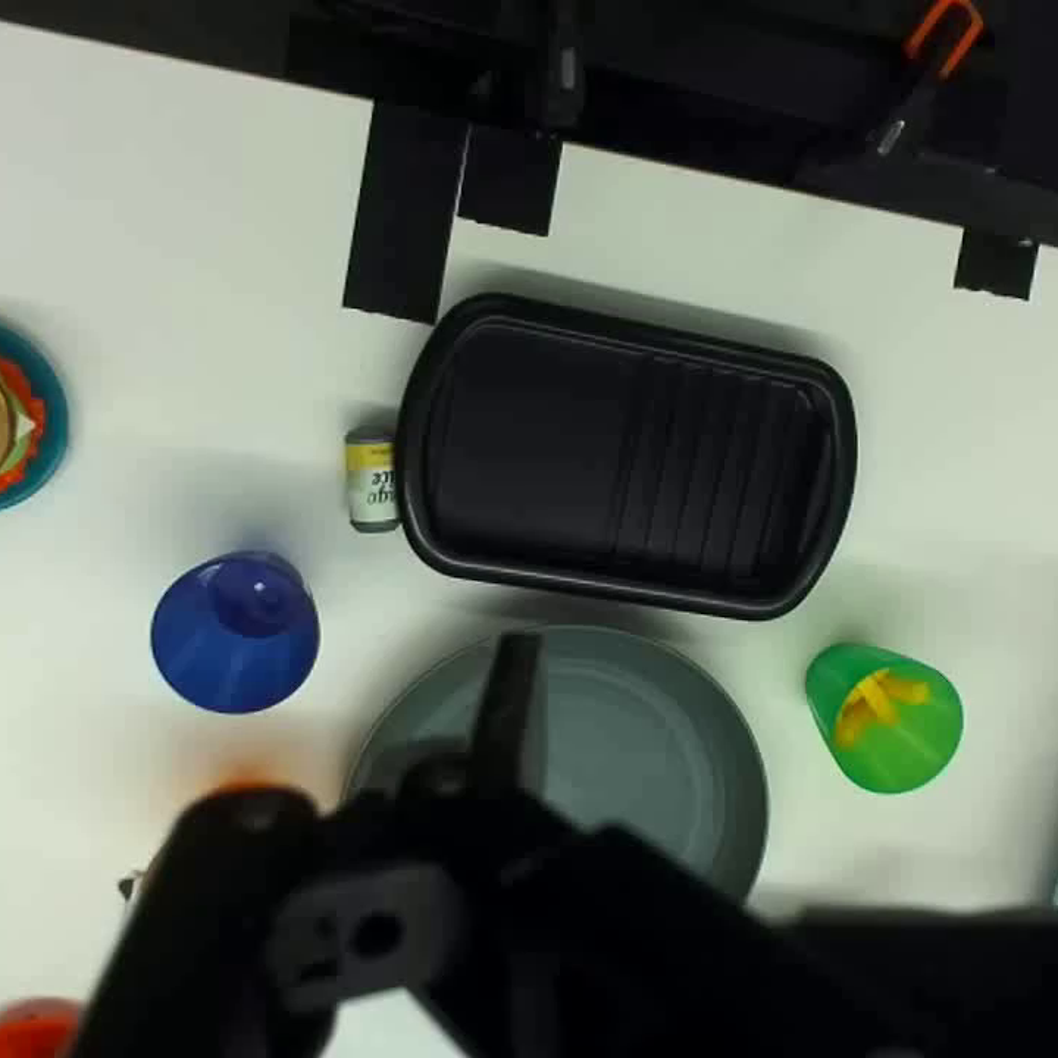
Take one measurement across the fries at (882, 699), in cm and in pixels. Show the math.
True size ~ 5.5 cm
Endpoints: (835, 724), (922, 680)
Size in the image = sqrt((922 - 835)**2 + (724 - 680)**2) = 97 px
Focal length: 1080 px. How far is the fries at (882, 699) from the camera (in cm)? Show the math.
Distance from the camera = focal length * true size / size in the image = 1080 * 5.5 / 97 = 61.2 cm
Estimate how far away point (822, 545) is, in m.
0.626
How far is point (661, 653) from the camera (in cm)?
62.5
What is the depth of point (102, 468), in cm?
57.7
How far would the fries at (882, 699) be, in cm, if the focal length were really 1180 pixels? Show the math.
Distance from the camera = focal length * true size / size in the image = 1180 * 5.5 / 97 = 66.9 cm
